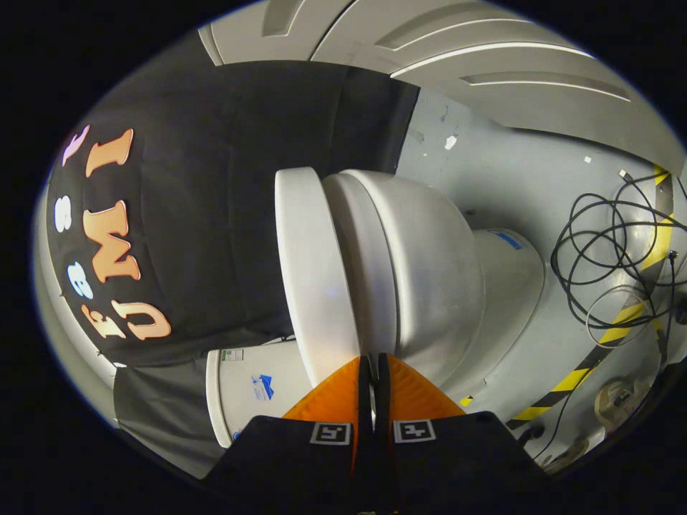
Operator: Locate the toilet lid with one point.
Robot: (309, 279)
Operator: What's the depth to the spot at (250, 240)? Roughly is fine.
Robot: 101 cm
Operator: Which of these two is further from the camera: the spot at (337, 97), the spot at (303, 390)?
Robot: the spot at (337, 97)
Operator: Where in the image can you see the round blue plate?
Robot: no round blue plate in this image
